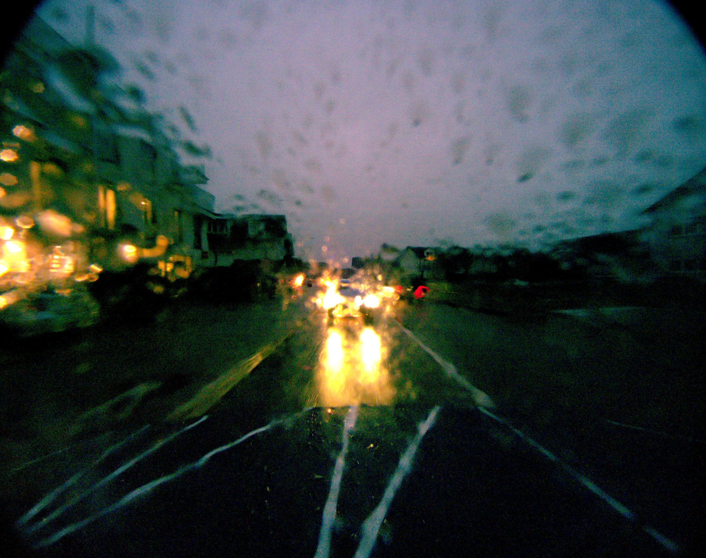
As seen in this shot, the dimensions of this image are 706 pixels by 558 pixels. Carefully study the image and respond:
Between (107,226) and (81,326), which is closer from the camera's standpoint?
(81,326)

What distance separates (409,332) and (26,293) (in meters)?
8.52

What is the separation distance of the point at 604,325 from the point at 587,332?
1.34 metres

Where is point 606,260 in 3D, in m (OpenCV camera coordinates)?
(30.21, -2.58, 29.65)

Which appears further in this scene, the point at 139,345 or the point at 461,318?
the point at 461,318

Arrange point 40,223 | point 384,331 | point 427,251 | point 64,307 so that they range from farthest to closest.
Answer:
1. point 427,251
2. point 40,223
3. point 384,331
4. point 64,307

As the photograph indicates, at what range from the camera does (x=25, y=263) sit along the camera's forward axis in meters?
8.68

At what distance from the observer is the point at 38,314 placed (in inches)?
186

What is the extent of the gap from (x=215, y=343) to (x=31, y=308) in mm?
3214

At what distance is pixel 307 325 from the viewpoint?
30.1ft

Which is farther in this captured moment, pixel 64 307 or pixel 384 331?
pixel 384 331

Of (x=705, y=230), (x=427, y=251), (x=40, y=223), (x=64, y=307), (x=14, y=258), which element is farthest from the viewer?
(x=427, y=251)

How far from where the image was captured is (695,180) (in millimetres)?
18056

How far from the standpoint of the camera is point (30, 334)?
458 cm

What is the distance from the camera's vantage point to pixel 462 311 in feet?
38.7

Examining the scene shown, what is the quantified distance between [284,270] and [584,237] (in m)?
47.5

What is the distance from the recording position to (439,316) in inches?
411

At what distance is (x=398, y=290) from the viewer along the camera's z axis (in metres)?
14.8

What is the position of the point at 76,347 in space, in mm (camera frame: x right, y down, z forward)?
(-6101, 1433, 5435)

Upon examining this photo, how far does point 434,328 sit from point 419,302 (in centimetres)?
594

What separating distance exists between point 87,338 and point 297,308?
8.50m

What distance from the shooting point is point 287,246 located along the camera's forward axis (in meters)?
41.9

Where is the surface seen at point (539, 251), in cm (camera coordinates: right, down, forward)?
(3323, -541, 4441)
